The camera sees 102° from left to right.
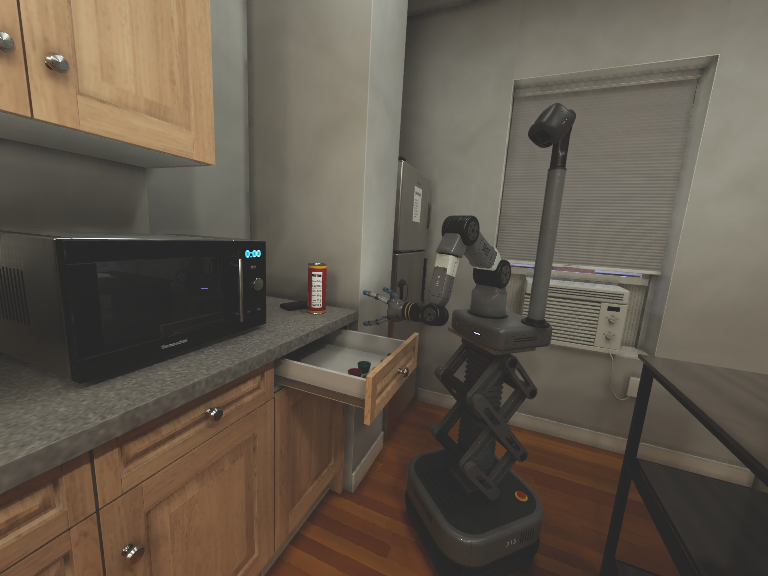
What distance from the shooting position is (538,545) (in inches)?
46.65

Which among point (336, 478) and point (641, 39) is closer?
point (336, 478)

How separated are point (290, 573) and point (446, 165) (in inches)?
87.63

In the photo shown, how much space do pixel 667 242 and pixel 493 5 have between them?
1.736m

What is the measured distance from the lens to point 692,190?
161.8cm

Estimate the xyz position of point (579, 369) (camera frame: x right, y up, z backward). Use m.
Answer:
(1.221, -0.509, -1.931)

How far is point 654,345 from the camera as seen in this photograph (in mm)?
1792

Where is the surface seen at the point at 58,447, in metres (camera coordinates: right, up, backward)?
(-0.484, -0.237, -0.460)

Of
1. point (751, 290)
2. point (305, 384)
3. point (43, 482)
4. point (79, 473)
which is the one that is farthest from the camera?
point (751, 290)

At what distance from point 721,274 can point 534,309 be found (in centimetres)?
139.8

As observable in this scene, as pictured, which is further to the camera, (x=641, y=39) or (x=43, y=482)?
(x=641, y=39)

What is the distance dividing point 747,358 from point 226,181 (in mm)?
2750

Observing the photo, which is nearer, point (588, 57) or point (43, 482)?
point (43, 482)

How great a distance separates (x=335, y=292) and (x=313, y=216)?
351 millimetres

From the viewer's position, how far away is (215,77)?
1.270 metres

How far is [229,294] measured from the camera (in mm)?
884

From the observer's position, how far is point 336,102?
1259 millimetres

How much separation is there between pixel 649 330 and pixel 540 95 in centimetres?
160.0

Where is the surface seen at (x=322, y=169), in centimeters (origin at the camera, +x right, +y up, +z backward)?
(-26.3, 50.7, -132.4)

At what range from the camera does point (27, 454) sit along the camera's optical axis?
430mm

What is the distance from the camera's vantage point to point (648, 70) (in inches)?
66.22

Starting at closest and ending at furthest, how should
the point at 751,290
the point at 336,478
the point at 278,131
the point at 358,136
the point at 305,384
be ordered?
the point at 305,384 → the point at 358,136 → the point at 278,131 → the point at 336,478 → the point at 751,290

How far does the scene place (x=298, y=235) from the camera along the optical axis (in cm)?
141.7
